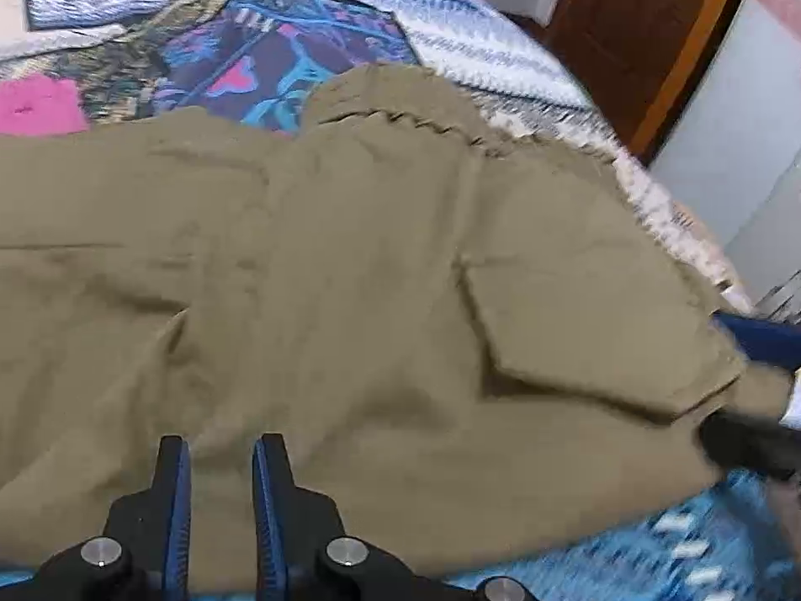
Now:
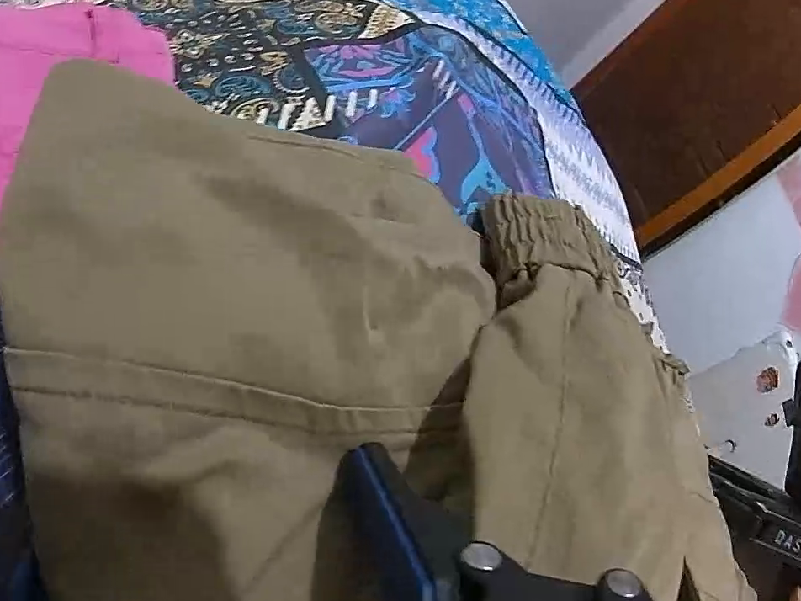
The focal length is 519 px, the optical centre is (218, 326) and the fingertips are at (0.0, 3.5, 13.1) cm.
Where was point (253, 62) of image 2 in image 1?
[128, 72]
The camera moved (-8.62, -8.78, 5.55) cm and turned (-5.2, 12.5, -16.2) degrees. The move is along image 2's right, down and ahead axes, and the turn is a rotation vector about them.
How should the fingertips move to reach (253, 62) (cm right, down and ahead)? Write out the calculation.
Match in image 1: (128, 72)
Lens distortion: significant, but it mostly cancels in the depth
With the camera's turn undone = (128, 72) rotated by (5.2, -12.5, 16.2) degrees = (90, -37)
Disparity in x = 90 − 253 = -163 px
Pixels from centre = 90 − 218 = -128 px
Depth = (focal length × move right − pixels from centre × move ahead) ÷ disparity = (519 × (-8.62) − (-128) × 5.55) ÷ (-163) = (-4473.78 − (-710.4)) ÷ (-163) = -3763.38 ÷ (-163) = 23.1 cm
Right of the camera ≈ 1.7 cm
Down from the camera ≈ -13.0 cm
From the fingertips = (right, down, depth) − fingertips = (1.7, -13.0, 23.1) − (0.0, 3.5, 13.1) = (1.7, -16.5, 10.0) cm
Between the fingers? no
